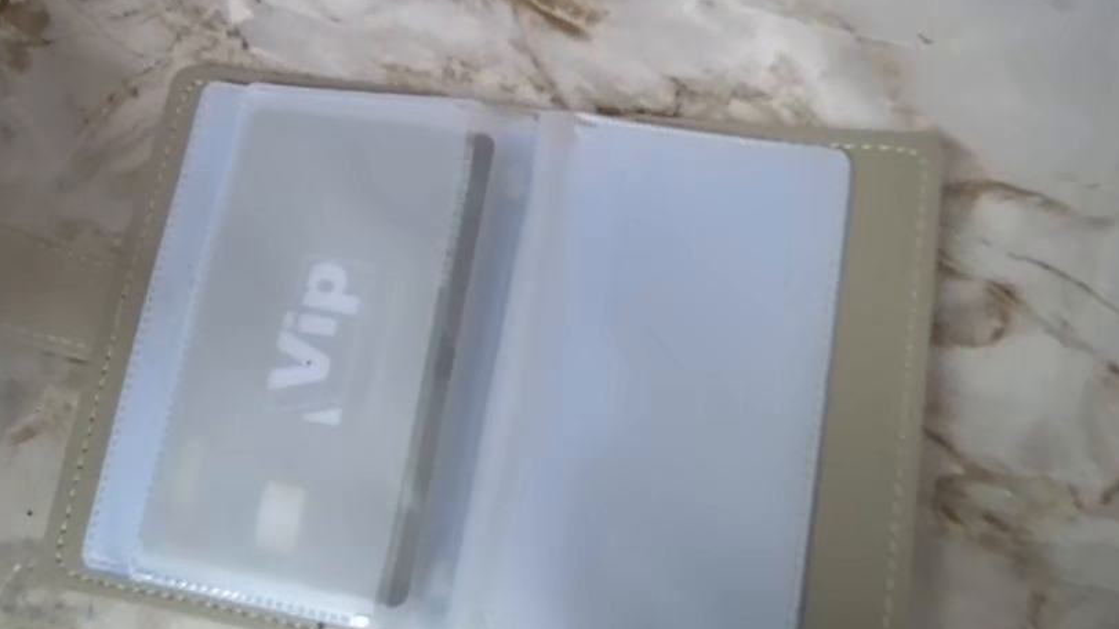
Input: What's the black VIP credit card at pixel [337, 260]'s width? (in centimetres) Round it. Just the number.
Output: 5
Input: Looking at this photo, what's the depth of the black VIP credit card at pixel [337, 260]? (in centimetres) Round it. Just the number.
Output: 19
